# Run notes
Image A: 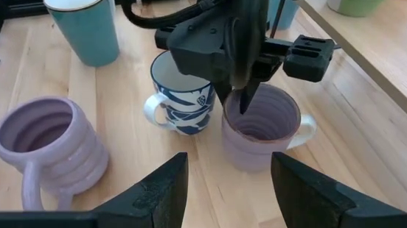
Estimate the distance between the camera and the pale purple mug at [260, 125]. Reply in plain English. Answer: It's 32.4 centimetres away.
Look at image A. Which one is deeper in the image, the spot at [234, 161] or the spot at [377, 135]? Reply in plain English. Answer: Probably the spot at [377, 135].
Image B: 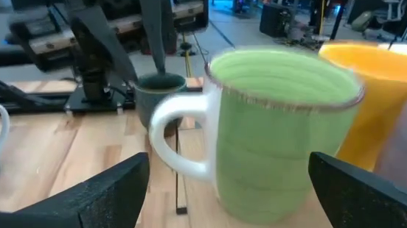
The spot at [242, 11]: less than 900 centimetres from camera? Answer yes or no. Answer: Yes.
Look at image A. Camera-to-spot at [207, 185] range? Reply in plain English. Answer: Estimated at 31.6 centimetres.
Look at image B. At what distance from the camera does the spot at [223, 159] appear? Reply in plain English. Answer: I'd say 14.3 centimetres.
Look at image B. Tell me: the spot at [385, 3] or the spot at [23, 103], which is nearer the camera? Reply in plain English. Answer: The spot at [23, 103] is in front.
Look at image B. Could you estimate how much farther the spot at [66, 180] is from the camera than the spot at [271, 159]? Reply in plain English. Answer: Just about 25.8 centimetres.
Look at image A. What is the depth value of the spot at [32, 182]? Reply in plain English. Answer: Close to 21.4 centimetres.
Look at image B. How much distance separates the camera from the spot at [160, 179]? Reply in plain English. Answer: I'd say 39.2 centimetres.
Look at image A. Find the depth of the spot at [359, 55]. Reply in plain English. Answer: 26.3 centimetres, roughly.
